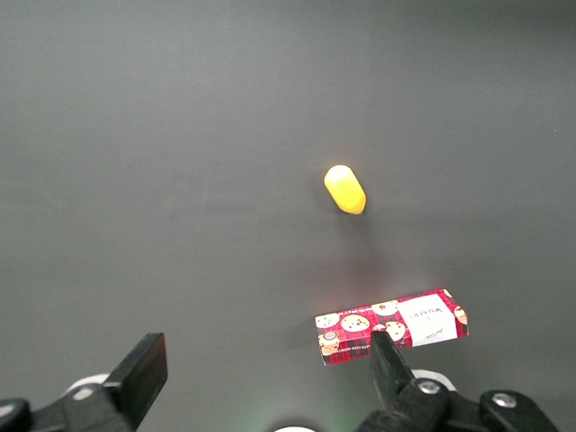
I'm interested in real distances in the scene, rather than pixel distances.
* **direct distance the spot at pixel x=70, y=324–the spot at pixel x=324, y=261:** 48 cm
* **straight-line distance the spot at pixel x=534, y=382 to the spot at pixel x=189, y=151:** 77 cm
* **the spot at pixel x=70, y=324 camera depth:** 64 cm
* **measured depth of the spot at pixel x=534, y=382:** 66 cm
* **the spot at pixel x=189, y=151 distance to camera:** 57 cm
